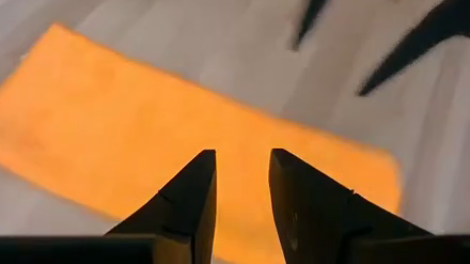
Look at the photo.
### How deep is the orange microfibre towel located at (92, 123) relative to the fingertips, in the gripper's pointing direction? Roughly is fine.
0.21 m

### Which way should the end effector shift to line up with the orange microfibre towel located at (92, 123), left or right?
left

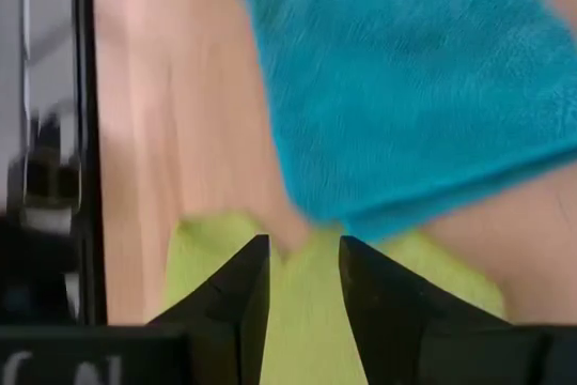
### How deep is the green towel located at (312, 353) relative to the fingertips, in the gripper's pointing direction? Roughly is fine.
0.05 m

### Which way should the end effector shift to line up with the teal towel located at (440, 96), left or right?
right

